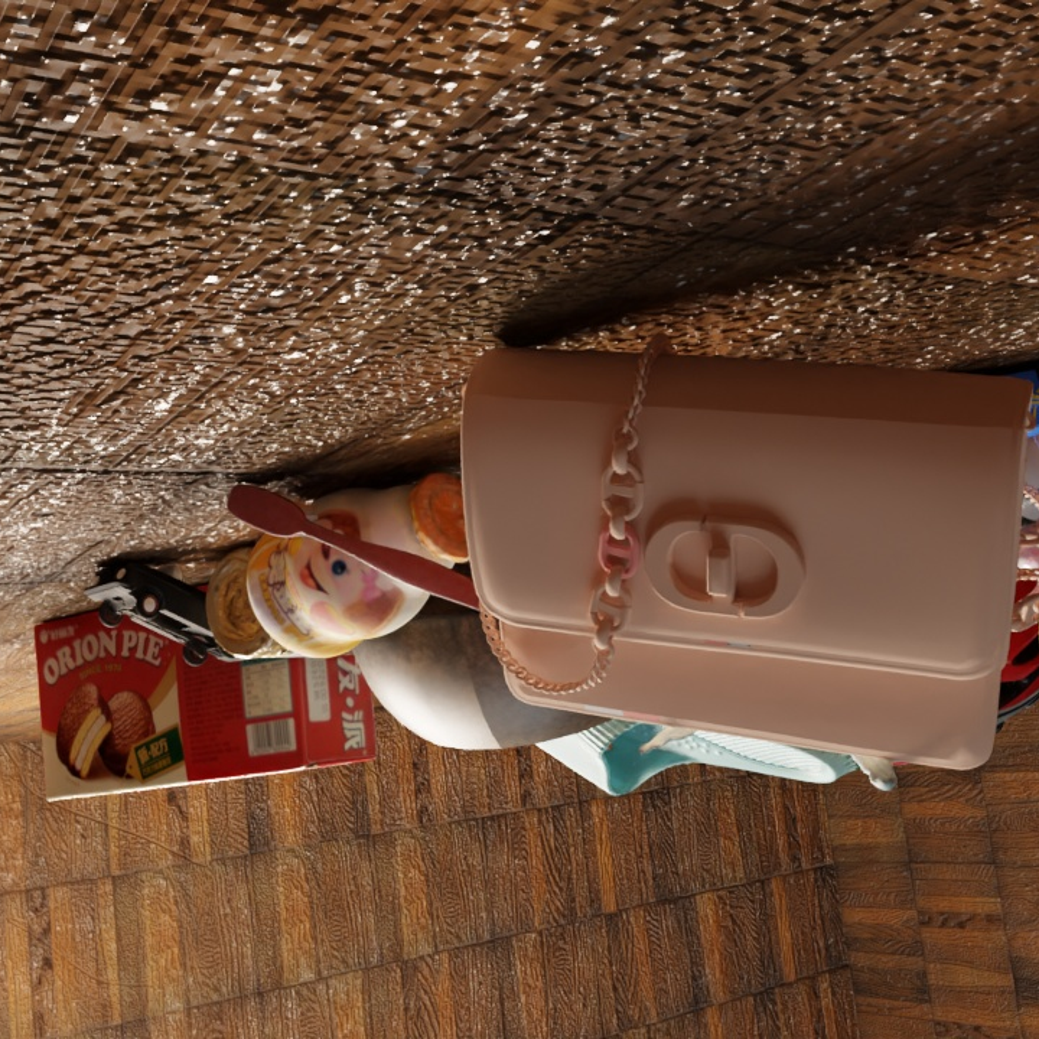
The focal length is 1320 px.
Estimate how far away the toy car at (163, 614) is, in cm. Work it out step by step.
Endpoints: (88, 589), (240, 659)
Real size ≈ 8.7 cm
Apparent size = √((240 - 88)² + (659 - 589)²) = 167 px
Depth = focal length · real size / apparent size = 1320 · 8.7 / 167 = 68.8 cm
